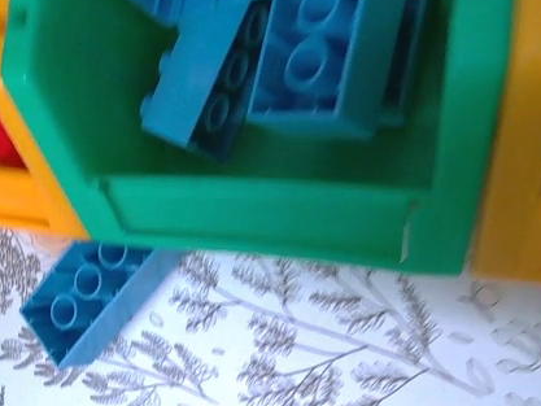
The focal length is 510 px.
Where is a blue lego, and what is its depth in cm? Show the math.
Pixel: (99, 283)
Endpoints: (61, 259), (130, 318)
Apparent span = √((130 − 61)² + (318 − 259)²) = 91 px
Physical span ≈ 3.5 cm
Depth = focal length × physical span / apparent span = 510 × 3.5 / 91 = 19.6 cm
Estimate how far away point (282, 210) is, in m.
0.144
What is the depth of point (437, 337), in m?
0.165
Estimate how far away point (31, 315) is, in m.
0.201
